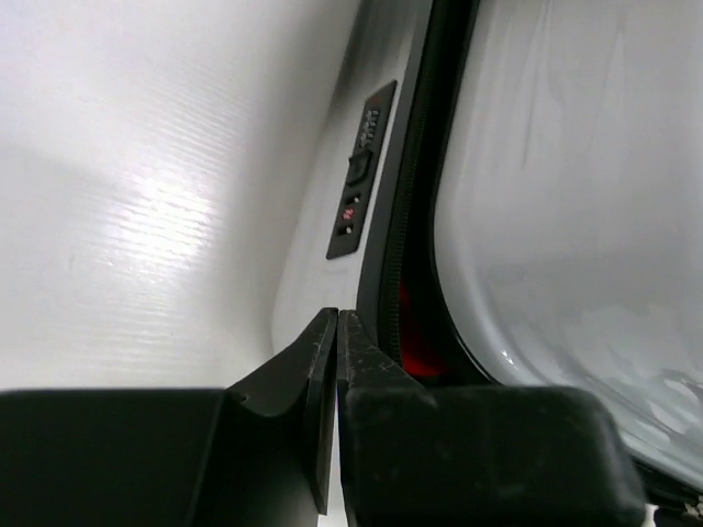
Query: camera to the shell seen at (549, 198) longer than camera to the spot at pixel (218, 171)?
Result: No
Query: Give me the depth of the spot at pixel (453, 281). (Unit: centimeters) Roughly is fine.
Result: 19 cm from the camera.
Query: For the log: distance between the shell seen at (549, 198) and the small combination lock seen at (363, 169) in centimeters? Roughly is fine.
Result: 10 cm or so.
Query: Estimate the true distance between the spot at pixel (554, 240) and the spot at pixel (218, 171). (Unit: centimeters) Roughly is fine.
Result: Close to 18 cm.
Query: Please verify whether the lens is less than 50 cm from the small combination lock seen at (363, 169).
Result: Yes
Query: what is distance of the spot at pixel (554, 240) to the camera
(Unit: centimeters) Roughly is fine.
Result: That's 18 cm.
Query: How far away does the spot at pixel (19, 368) sit from the point where this was shot in centimeters? Roughly is fine.
Result: About 18 cm from the camera.
Query: What depth would a depth sensor at the camera report for the spot at pixel (375, 333) in centimeters? Roughly is fine.
Result: Its depth is about 17 cm.
